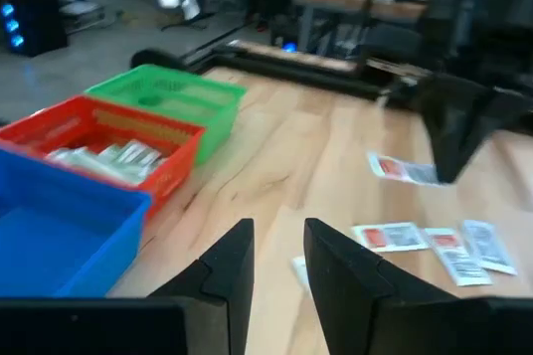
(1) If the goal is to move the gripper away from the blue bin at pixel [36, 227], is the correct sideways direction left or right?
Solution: right
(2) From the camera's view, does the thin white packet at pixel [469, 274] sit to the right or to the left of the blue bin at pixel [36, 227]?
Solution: right
